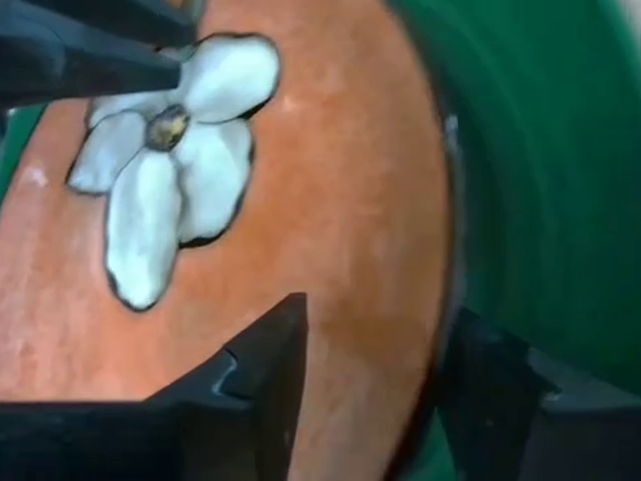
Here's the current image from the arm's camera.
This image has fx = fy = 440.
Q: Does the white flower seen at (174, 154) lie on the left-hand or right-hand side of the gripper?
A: My answer: left.
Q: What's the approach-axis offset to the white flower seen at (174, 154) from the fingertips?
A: Around 2.9in to go.
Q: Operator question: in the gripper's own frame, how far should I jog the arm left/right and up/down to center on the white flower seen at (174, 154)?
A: Move the gripper 2.9in left and 1.0in up.
